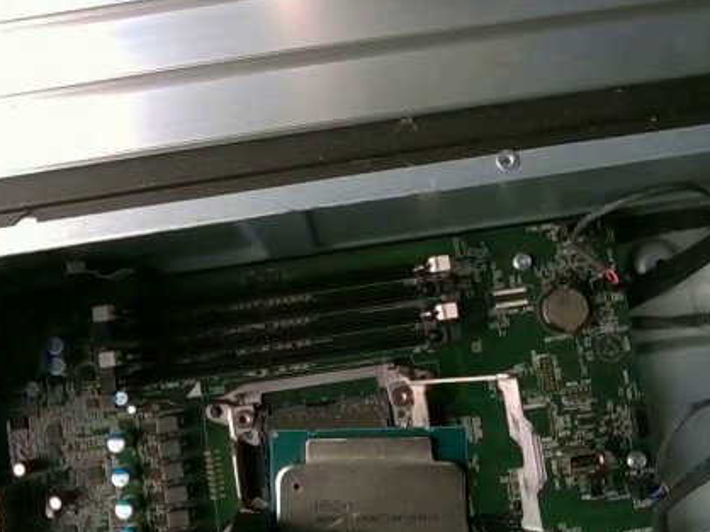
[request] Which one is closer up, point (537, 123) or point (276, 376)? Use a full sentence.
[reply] In the depth comparison of point (537, 123) and point (276, 376), the closer one is point (537, 123).
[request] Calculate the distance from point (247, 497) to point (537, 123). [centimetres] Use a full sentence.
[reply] The vector from point (247, 497) to point (537, 123) has a length of 21.0cm.
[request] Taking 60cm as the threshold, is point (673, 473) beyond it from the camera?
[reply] No.
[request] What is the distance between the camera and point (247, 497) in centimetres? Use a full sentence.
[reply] The camera is separated from point (247, 497) by 29.3cm.
